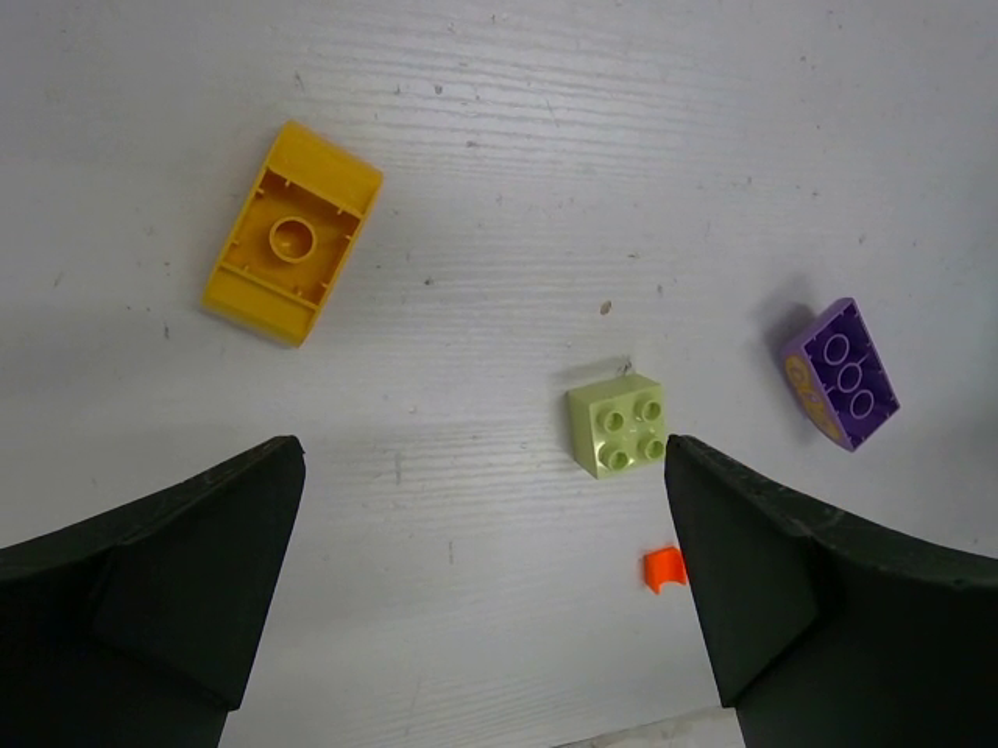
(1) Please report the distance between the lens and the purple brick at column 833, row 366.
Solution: It's 0.255 meters away.
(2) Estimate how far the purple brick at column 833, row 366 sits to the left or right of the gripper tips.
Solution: Roughly 0.145 meters right.
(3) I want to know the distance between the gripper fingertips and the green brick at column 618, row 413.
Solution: 0.089 meters, roughly.
